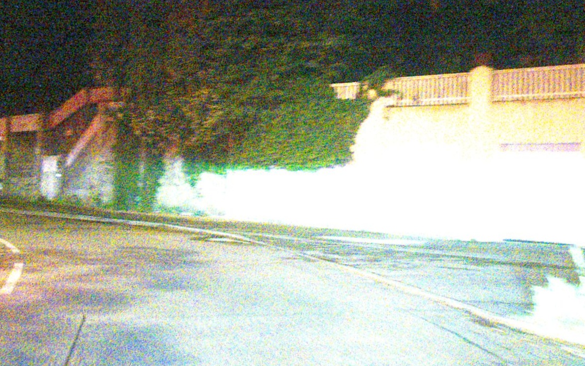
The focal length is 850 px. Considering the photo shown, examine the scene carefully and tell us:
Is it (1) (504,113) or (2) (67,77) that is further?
(2) (67,77)

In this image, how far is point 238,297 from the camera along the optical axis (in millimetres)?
10033

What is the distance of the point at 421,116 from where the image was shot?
20.3 m

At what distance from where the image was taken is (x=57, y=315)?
8.61 m

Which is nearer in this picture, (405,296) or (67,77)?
(405,296)

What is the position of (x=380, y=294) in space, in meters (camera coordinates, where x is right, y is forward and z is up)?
(1.09, 10.48, -1.31)

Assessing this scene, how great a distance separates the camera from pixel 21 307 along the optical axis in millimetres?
9108

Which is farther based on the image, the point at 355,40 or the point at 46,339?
the point at 355,40

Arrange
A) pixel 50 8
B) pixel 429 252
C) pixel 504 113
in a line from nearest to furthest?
1. pixel 429 252
2. pixel 504 113
3. pixel 50 8

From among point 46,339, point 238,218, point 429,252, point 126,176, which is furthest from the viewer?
point 126,176

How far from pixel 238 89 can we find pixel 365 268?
11.6 meters

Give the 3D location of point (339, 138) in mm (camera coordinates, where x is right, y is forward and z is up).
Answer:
(1232, 22037, 1098)

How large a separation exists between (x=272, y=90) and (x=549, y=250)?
941 centimetres

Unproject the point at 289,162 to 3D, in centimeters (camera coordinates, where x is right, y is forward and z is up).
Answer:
(-9, 2318, 54)

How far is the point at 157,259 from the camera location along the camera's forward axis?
14.1m

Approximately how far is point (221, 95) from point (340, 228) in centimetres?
509

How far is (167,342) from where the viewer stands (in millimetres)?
7342

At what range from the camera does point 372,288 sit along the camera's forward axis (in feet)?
36.5

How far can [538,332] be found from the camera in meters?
7.86

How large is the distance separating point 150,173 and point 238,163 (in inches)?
204

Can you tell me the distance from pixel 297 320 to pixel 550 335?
2.43 meters

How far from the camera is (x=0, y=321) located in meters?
8.26

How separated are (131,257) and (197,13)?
1276 cm
